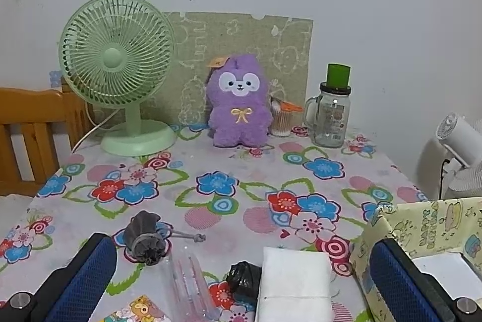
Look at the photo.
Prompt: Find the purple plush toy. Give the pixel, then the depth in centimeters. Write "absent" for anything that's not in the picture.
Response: (239, 107), 65 centimetres

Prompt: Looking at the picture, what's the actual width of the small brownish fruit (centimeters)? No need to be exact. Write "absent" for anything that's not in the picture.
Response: absent

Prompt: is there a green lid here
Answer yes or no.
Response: yes

